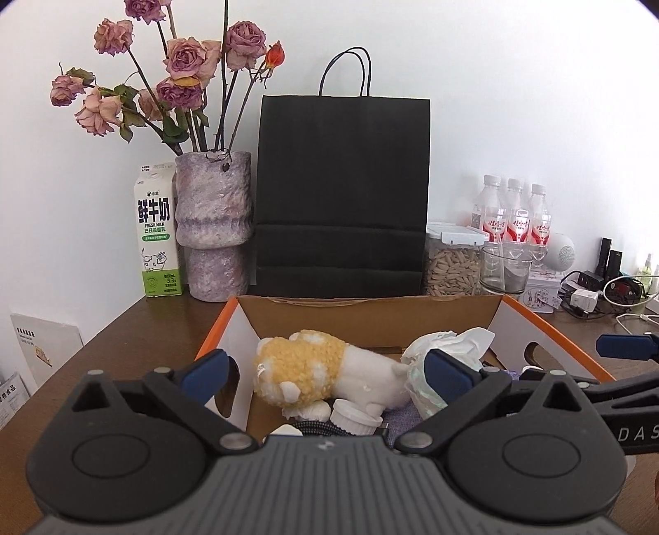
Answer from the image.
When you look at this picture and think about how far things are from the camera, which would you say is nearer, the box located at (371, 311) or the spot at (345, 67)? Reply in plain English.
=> Looks like the box located at (371, 311).
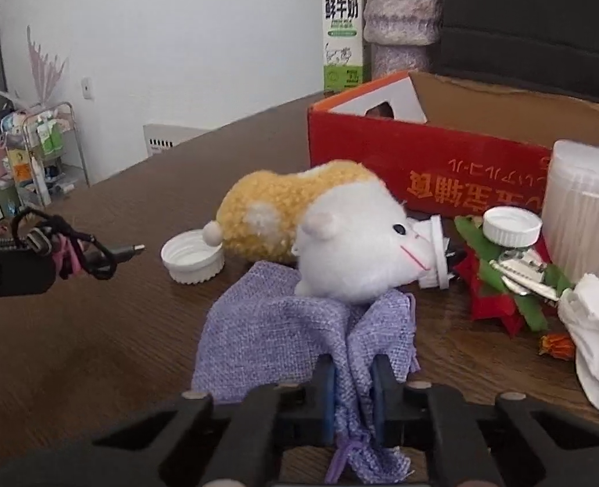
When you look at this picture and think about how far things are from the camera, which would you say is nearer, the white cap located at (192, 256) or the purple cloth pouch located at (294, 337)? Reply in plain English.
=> Looks like the purple cloth pouch.
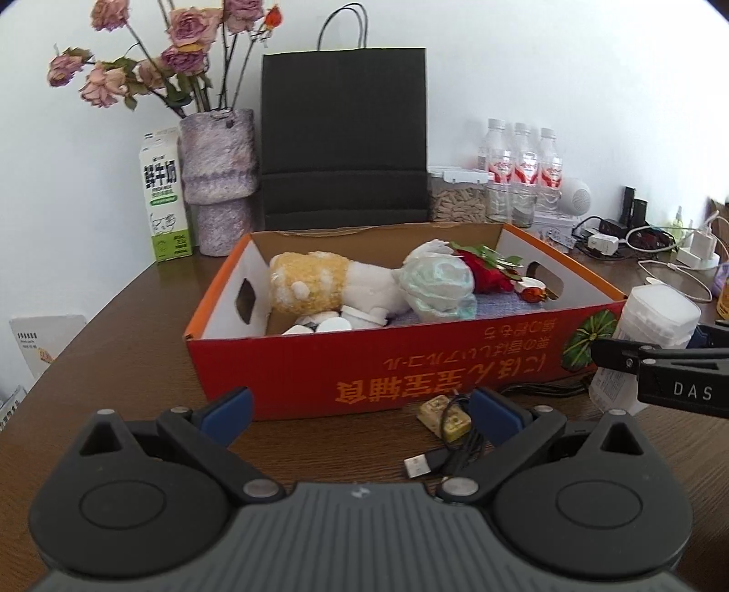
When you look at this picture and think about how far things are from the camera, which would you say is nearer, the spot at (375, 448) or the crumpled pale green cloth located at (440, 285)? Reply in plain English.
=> Looks like the spot at (375, 448).
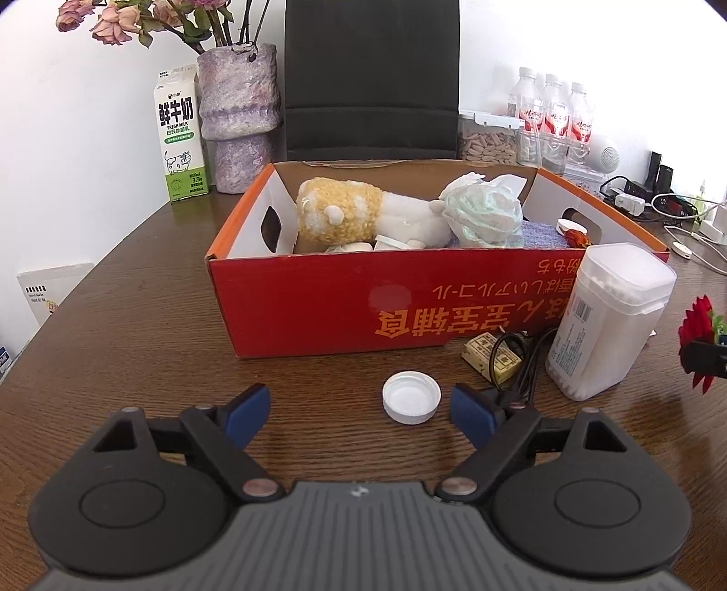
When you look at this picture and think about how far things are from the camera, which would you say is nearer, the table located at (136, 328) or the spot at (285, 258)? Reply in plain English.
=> Looks like the spot at (285, 258).
